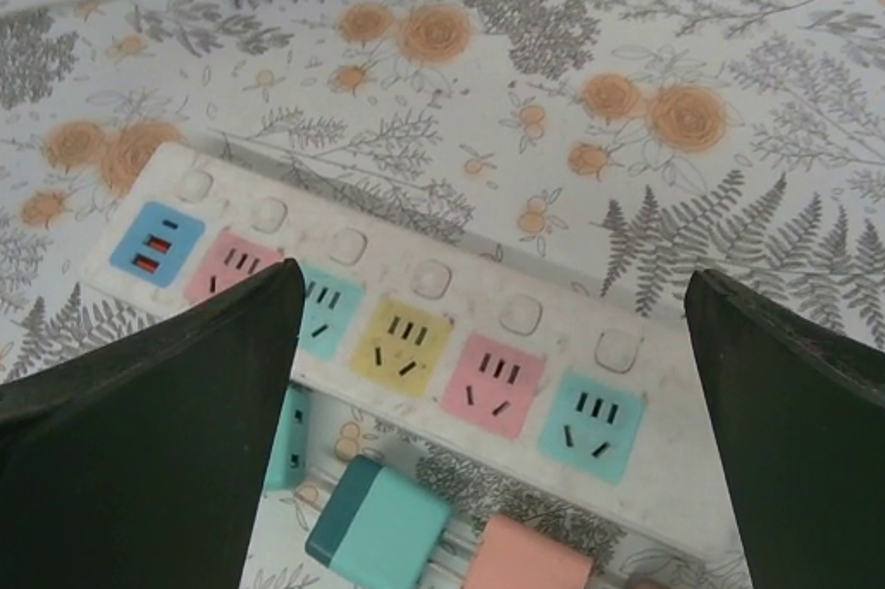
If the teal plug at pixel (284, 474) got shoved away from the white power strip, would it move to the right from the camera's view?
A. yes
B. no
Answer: B.
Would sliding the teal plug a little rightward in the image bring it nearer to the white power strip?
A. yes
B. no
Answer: A.
